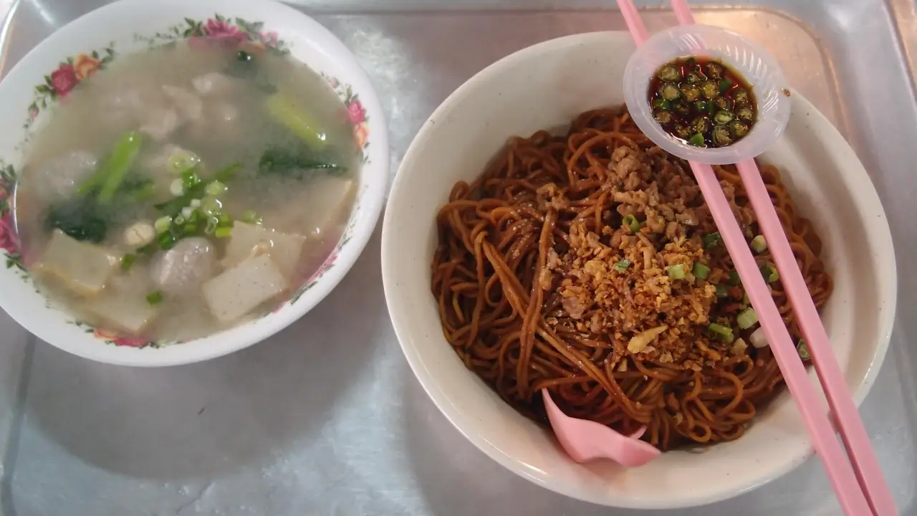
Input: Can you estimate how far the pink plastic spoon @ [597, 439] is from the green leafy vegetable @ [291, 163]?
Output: ~176 millimeters
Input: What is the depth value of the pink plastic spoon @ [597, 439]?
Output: ~260 millimeters
